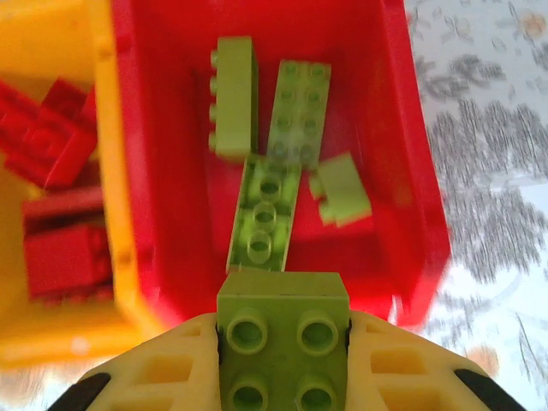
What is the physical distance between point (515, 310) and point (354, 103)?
0.153 metres

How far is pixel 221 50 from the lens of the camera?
18.3 centimetres

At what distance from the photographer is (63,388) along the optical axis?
0.212 metres

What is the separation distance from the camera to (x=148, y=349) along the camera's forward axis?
0.070 meters

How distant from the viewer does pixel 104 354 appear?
0.575 ft

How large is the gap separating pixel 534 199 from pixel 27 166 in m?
0.287

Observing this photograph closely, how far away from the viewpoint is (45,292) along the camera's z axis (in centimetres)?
18.1

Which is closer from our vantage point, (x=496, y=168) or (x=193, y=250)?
(x=193, y=250)

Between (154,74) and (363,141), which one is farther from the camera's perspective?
(363,141)

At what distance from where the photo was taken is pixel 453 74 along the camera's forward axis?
0.204 metres

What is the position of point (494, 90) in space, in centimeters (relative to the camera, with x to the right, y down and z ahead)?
(13.3, -7.0, 20.1)

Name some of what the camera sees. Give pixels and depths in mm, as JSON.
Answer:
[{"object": "orange-yellow container", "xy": [104, 154], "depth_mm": 138}, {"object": "lime green lego", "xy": [282, 304], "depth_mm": 73}, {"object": "red container", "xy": [412, 171], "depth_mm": 127}]

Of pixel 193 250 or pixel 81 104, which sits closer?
pixel 193 250

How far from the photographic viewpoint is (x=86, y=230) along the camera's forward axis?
179mm

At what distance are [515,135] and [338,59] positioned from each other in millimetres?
116

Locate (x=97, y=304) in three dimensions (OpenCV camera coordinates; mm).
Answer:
(-100, 55, 184)

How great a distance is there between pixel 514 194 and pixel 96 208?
242 mm

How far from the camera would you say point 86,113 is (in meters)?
0.186
